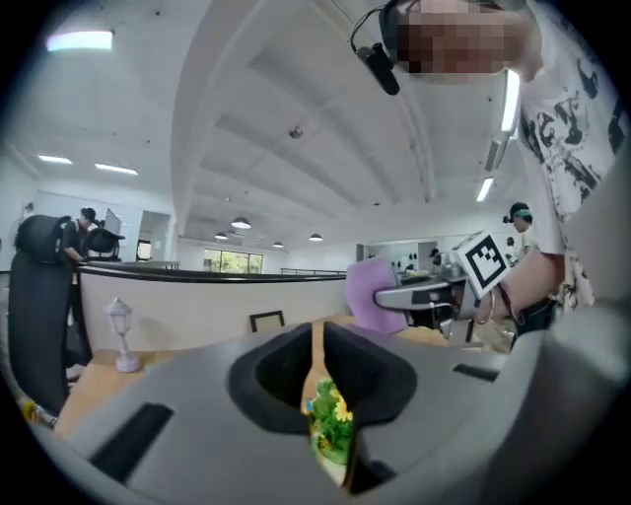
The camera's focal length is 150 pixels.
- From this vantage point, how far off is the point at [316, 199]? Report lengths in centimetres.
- 516.7cm.
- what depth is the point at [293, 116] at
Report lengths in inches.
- 83.3in.
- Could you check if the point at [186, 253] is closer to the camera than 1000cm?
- Yes.
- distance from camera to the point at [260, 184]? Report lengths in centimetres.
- 408.3cm.
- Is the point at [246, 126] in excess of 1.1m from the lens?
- Yes.
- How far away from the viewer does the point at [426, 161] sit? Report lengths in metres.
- 2.491m.
